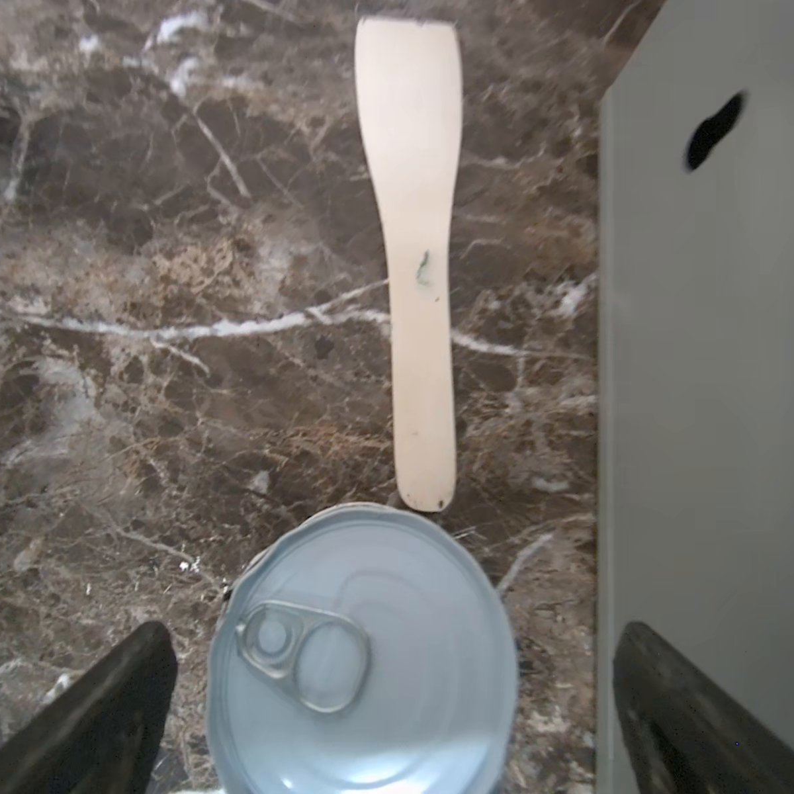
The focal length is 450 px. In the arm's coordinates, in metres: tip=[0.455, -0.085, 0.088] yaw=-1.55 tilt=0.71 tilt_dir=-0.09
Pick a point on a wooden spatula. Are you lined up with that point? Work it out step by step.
Wooden spatula: pixel (405, 51)
Spot straight below the gripper: (382, 635)
Offset right in the picture ~ 0.016 m
Offset up in the picture ~ 0.227 m
Picture right, in the arm's axes = (cos(yaw), sin(yaw)) = (cos(-1.55), sin(-1.55)) = (0.021, -1.000)
Picture up, in the arm's axes = (-sin(yaw), cos(yaw)) = (1.000, 0.021)
Move = offset right * picture right + offset up * picture up = 0.016 * (0.021, -1.000) + 0.227 * (1.000, 0.021) = (0.227, -0.011) m
Goal = tip + move = (0.455, -0.085) + (0.227, -0.011) = (0.682, -0.096) m
Length of the move = sqrt(0.227**2 + (-0.011)**2) = 0.227 m
Lined up (within 0.02 m)? 0.227 >= 0.02, so no
